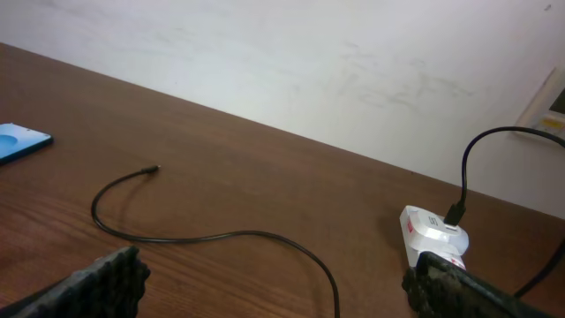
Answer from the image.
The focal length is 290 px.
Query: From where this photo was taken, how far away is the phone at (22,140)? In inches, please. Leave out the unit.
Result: 14.8
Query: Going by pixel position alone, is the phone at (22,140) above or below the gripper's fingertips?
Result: above
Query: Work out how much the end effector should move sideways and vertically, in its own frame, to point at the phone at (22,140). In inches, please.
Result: left 13.5; down 2.5
